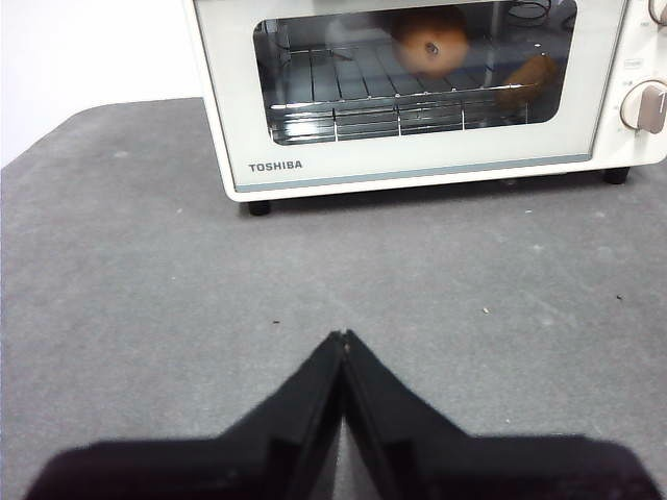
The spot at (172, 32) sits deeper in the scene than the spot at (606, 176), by 278 mm.
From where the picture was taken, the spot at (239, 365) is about 274 mm away.
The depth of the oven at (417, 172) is 382 mm.
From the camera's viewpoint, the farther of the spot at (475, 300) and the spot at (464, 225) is the spot at (464, 225).
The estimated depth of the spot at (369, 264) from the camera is 343 mm.
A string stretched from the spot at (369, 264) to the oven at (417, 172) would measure 92 mm.
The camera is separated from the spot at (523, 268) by 327 mm.
